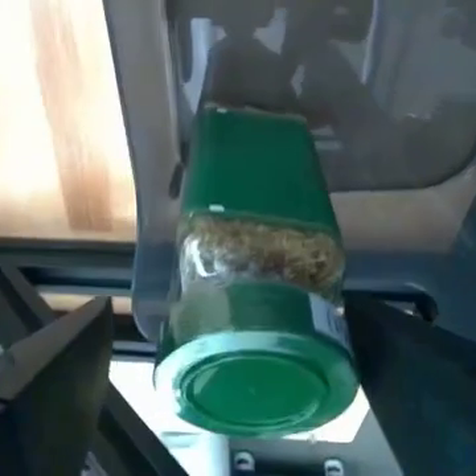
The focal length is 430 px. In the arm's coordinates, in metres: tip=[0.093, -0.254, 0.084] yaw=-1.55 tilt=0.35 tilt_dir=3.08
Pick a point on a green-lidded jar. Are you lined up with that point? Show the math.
Green-lidded jar: at (254, 374)
Going straight down, the gripper lands at: (223, 317)
Offset right in the picture ~ 0.006 m
Offset up in the picture ~ 0.002 m
Picture right, in the arm's axes = (cos(yaw), sin(yaw)) = (cos(-1.55), sin(-1.55)) = (0.021, -1.000)
Picture up, in the arm's axes = (-sin(yaw), cos(yaw)) = (1.000, 0.021)
Move = offset right * picture right + offset up * picture up = 0.006 * (0.021, -1.000) + 0.002 * (1.000, 0.021) = (0.002, -0.006) m
New position = tip + move = (0.093, -0.254) + (0.002, -0.006) = (0.095, -0.260) m
Distance to move = sqrt(0.002**2 + (-0.006)**2) = 0.006 m
Lined up (within 0.02 m)? 0.006 < 0.02, so yes
